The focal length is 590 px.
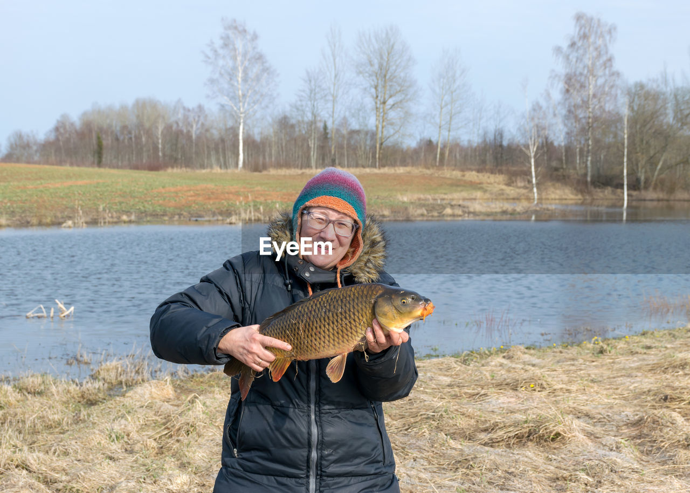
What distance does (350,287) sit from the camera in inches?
81.4

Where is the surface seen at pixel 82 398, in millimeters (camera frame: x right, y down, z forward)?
(-2664, 1538, 5980)

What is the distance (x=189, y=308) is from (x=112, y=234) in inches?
874

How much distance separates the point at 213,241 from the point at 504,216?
60.9 ft

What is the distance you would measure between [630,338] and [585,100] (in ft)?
131

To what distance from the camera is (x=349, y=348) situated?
203cm

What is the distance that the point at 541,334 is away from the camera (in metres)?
9.50

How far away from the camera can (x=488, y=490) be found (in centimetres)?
356

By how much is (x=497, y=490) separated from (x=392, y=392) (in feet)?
5.94

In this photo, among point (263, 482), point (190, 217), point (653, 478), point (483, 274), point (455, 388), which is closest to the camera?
point (263, 482)

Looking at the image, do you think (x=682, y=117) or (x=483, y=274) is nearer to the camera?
(x=483, y=274)

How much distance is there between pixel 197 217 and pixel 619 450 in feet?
89.8

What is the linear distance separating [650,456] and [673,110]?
150ft

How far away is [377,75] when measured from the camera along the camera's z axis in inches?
2172

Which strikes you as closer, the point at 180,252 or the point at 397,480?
the point at 397,480

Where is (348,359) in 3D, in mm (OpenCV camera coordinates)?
(14, 451, 2355)

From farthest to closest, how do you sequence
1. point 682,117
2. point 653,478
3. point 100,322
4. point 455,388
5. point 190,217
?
point 682,117 → point 190,217 → point 100,322 → point 455,388 → point 653,478

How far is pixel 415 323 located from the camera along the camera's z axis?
10.1m

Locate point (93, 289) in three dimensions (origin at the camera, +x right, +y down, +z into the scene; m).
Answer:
(-5.48, 0.93, 12.86)

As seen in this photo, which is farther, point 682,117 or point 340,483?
point 682,117

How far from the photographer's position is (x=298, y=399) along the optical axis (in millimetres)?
2225

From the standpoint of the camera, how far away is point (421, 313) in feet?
6.36

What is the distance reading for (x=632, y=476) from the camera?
3641 mm
